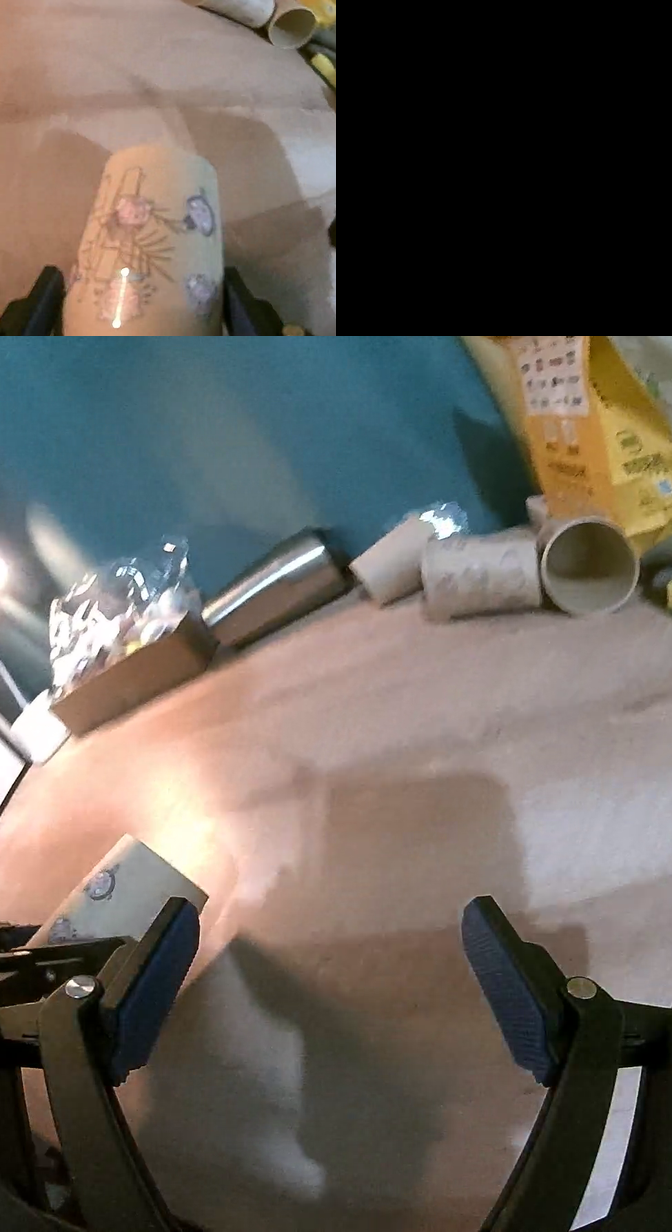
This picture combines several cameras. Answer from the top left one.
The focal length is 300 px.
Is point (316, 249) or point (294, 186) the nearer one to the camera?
point (316, 249)

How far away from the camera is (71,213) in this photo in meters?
0.161

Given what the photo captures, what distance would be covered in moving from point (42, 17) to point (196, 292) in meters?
0.245

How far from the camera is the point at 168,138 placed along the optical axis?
21.5cm

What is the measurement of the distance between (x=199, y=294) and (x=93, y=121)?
0.463 ft

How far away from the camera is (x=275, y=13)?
1.056 feet

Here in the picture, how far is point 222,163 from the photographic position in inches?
8.90

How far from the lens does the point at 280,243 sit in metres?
0.217

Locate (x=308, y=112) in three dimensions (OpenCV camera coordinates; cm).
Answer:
(16.4, -6.7, 32.0)

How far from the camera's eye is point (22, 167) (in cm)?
16.0

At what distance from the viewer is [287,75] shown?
338 millimetres

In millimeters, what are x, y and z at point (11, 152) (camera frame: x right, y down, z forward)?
(-92, -11, 160)

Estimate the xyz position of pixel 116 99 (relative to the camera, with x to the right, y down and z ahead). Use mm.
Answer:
(-36, -50, 211)

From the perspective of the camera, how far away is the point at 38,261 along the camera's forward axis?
141 mm

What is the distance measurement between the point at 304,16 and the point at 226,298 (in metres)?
0.381

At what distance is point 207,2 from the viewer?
0.307 meters

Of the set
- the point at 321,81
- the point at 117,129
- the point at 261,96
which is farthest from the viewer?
the point at 321,81

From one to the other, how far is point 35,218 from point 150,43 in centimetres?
18.4

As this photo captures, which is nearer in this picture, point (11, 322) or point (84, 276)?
point (11, 322)

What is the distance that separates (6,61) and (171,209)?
172 millimetres

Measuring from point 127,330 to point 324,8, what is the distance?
476 mm

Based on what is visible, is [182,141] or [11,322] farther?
[182,141]

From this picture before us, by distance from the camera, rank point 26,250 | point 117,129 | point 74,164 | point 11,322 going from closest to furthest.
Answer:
point 11,322, point 26,250, point 74,164, point 117,129
